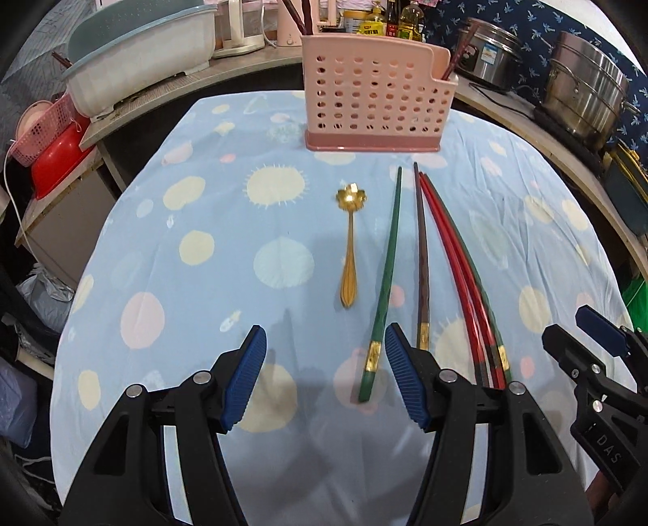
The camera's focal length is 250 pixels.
Point <397, 195> has a depth from the camera of 9.2 inches.
Comparing point <247, 226> with point <257, 114>, the nearer to the camera is point <247, 226>.
Given point <531, 204> and point <312, 448>, the farther one from the lens is point <531, 204>.
